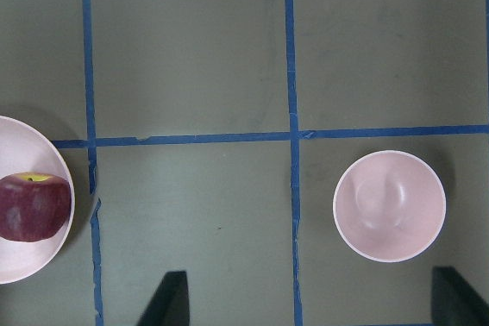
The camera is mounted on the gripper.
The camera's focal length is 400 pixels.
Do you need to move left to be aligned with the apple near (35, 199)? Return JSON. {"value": true}
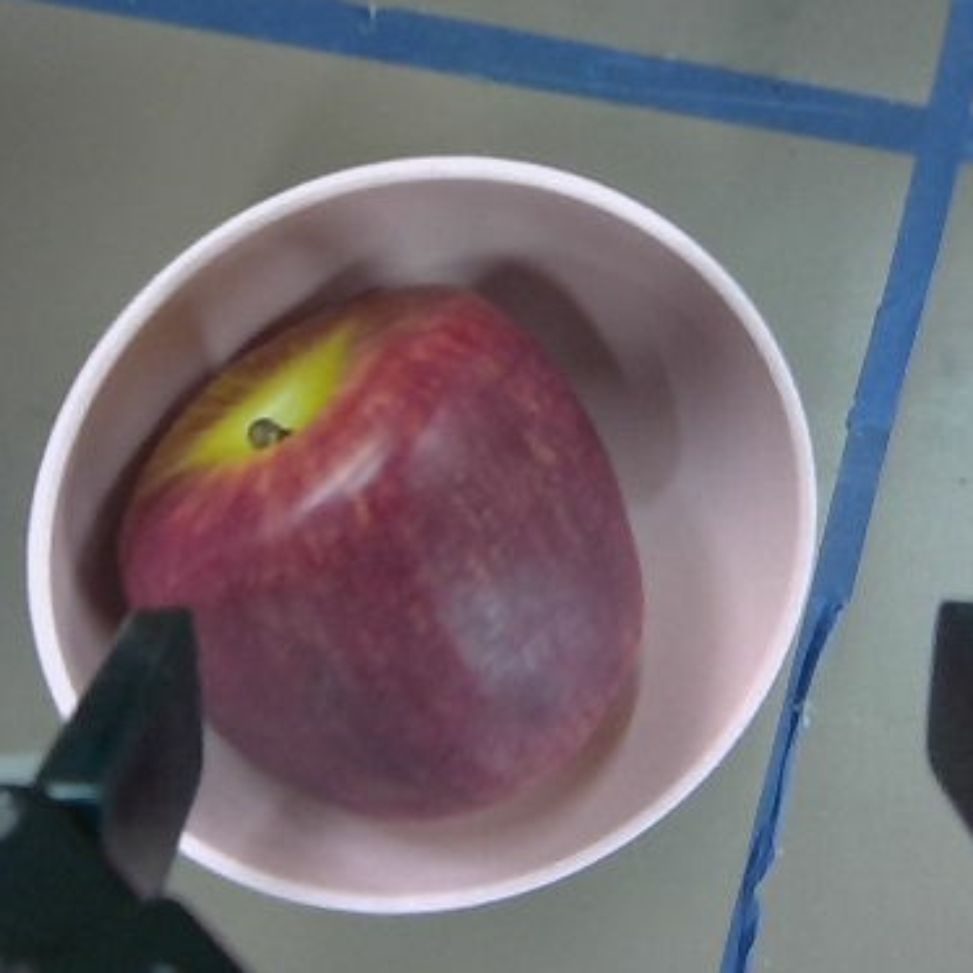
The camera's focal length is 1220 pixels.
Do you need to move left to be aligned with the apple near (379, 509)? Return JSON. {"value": true}
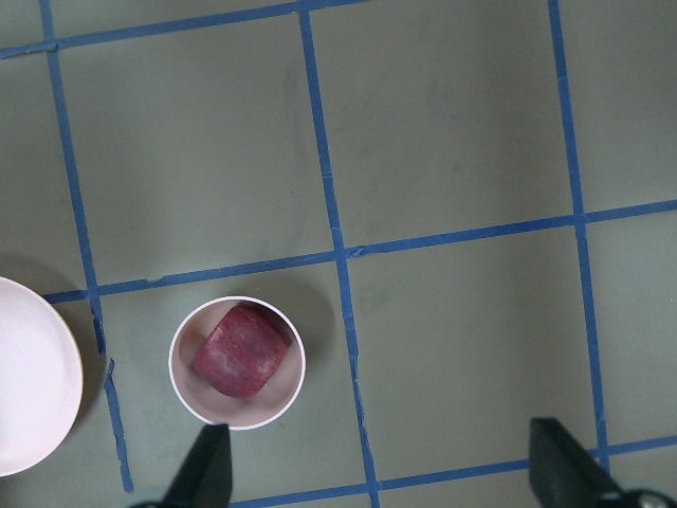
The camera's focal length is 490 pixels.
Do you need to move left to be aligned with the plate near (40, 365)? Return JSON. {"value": true}
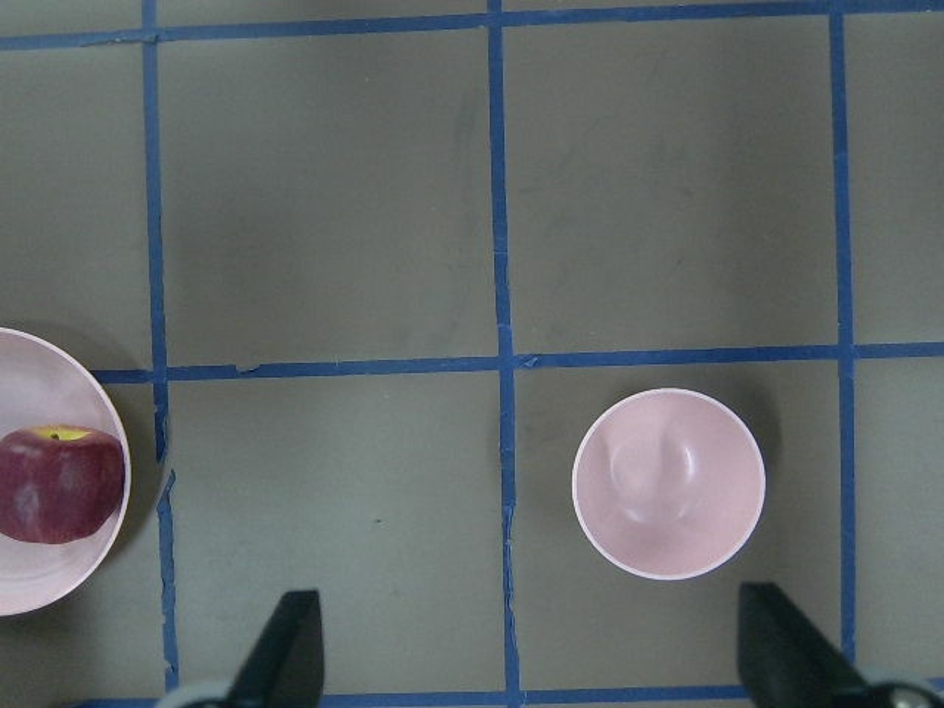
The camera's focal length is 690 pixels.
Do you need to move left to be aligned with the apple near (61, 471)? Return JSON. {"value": true}
